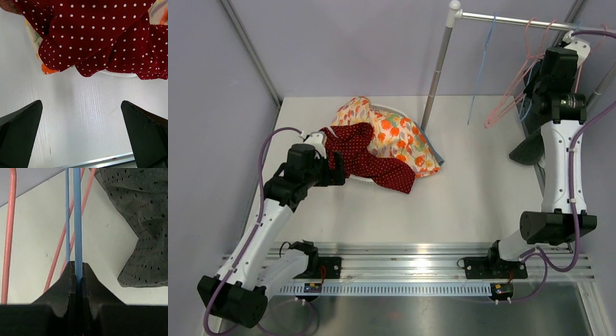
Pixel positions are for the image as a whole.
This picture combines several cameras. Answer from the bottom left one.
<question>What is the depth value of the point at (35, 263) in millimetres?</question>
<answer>574 mm</answer>
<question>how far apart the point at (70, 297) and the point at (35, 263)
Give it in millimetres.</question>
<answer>502 mm</answer>
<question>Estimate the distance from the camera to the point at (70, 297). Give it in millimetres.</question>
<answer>87 mm</answer>
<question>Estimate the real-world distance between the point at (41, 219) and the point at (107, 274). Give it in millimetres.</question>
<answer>239 mm</answer>
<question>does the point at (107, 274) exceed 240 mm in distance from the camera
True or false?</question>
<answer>true</answer>
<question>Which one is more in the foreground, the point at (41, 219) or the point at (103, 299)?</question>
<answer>the point at (103, 299)</answer>
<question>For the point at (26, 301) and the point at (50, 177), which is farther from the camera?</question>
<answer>the point at (50, 177)</answer>
